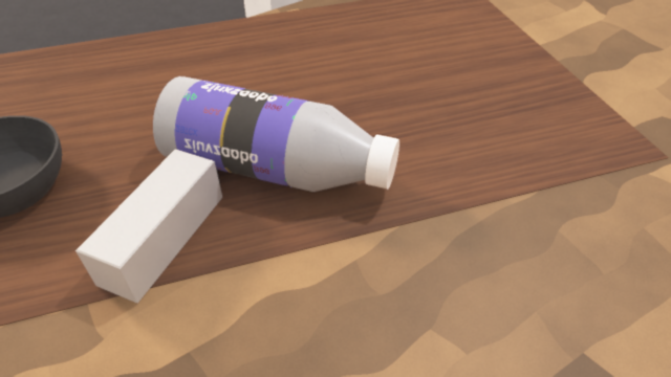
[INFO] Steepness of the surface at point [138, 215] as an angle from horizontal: 0°
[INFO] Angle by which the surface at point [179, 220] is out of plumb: 0°
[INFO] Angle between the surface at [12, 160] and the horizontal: 0°
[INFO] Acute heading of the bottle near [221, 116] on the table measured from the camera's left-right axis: 18°
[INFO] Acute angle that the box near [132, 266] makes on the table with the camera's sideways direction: 67°
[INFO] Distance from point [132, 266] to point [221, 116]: 4 inches
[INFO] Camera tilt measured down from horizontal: 46°
